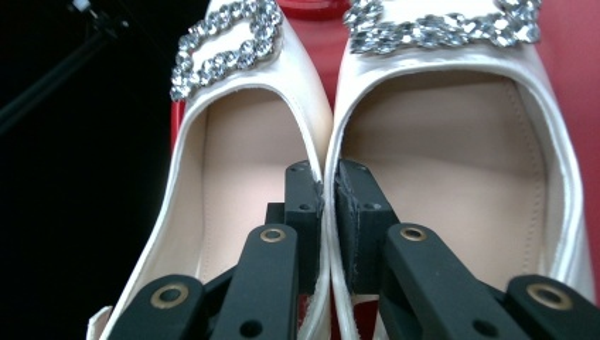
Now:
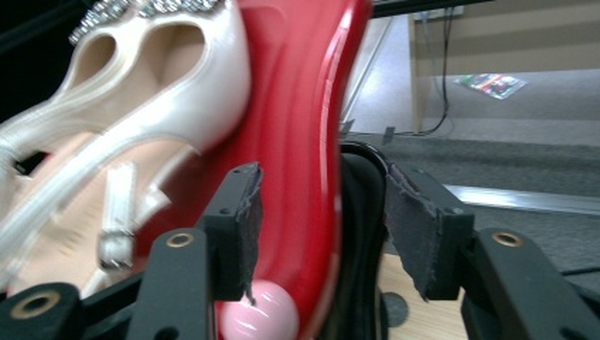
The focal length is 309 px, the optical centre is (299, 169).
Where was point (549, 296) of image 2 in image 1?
on the gripper
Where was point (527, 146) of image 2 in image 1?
out of view
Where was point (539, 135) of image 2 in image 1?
out of view
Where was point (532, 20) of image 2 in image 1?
out of view
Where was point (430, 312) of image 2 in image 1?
out of view
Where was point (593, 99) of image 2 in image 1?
out of view
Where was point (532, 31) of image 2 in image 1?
out of view
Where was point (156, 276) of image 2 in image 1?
on the gripper
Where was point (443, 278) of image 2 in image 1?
on the gripper
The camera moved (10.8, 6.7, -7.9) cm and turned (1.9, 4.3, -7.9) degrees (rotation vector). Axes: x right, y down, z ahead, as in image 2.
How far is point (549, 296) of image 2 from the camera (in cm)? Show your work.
In image 1: it moves with the camera, so can't triangulate
Estimated depth ≈ 5.2 cm
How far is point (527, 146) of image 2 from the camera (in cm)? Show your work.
In image 1: out of view, so can't triangulate
Estimated depth ≈ 137.2 cm
